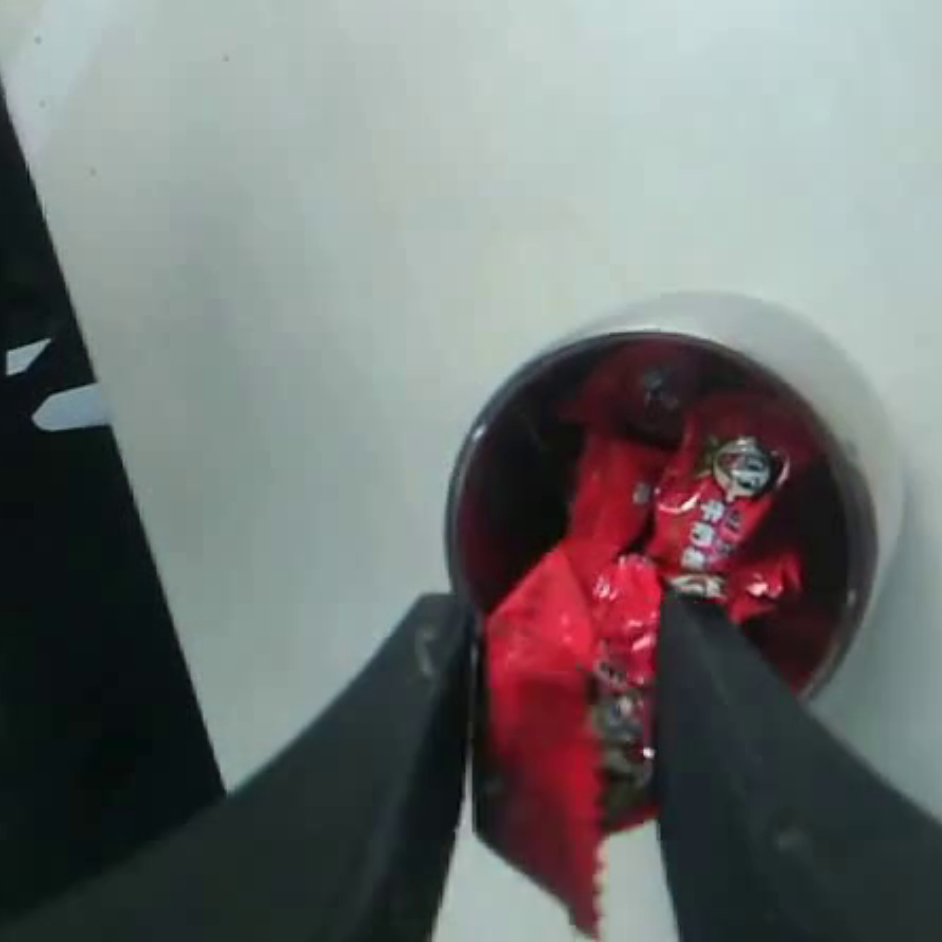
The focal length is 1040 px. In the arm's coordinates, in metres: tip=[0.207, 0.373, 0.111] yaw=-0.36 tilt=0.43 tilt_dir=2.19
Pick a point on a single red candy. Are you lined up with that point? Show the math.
Single red candy: at (540, 744)
Where the gripper would land: (568, 667)
Error right in the picture: about 0.001 m
Error up in the picture: about -0.003 m
Picture right, in the arm's axes = (cos(yaw), sin(yaw)) = (cos(-0.36), sin(-0.36)) = (0.936, -0.352)
Picture up, in the arm's axes = (-sin(yaw), cos(yaw)) = (0.352, 0.936)
Move = error right * picture right + error up * picture up = 0.001 * (0.936, -0.352) + (-0.003) * (0.352, 0.936) = (0.000, -0.003) m
Target = tip + move = (0.207, 0.373) + (0.000, -0.003) = (0.207, 0.370) m
Distance to move = sqrt(0.000^2 + (-0.003)^2) = 0.003 m
Lined up (within 0.02 m)? 0.003 < 0.02, so yes
